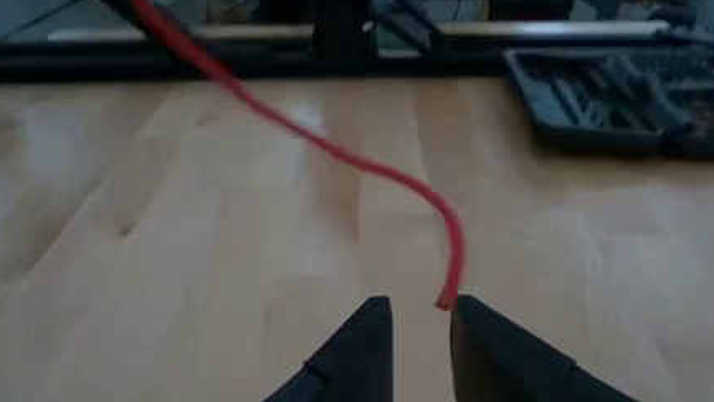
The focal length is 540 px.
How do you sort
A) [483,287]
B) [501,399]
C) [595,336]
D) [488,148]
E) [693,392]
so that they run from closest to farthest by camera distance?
[501,399]
[693,392]
[595,336]
[483,287]
[488,148]

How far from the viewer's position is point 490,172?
0.354 meters

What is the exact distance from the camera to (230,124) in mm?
425

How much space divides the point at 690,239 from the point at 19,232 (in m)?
0.377

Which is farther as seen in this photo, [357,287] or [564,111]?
[564,111]

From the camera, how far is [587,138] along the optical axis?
0.360 meters

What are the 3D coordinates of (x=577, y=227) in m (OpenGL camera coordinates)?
(0.125, -0.015, -0.300)

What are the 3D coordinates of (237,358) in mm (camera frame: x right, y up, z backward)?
(-51, -67, -227)

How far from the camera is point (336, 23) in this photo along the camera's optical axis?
49.0cm

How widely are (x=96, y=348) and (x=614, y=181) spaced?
310mm

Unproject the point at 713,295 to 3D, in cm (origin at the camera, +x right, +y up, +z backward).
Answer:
(17.1, -4.5, -25.0)

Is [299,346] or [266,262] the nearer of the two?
[299,346]

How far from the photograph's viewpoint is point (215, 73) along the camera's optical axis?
1.641ft

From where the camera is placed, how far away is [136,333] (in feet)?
0.789

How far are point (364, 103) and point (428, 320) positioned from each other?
25.4 centimetres

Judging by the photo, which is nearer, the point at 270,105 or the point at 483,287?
the point at 483,287

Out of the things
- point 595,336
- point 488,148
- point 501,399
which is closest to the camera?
point 501,399

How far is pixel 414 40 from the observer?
19.84 inches

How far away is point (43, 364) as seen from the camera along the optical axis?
226 millimetres

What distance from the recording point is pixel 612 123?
0.388 m

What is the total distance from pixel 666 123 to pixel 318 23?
298mm

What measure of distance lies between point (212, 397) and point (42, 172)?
0.242 meters

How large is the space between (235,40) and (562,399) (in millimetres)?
522
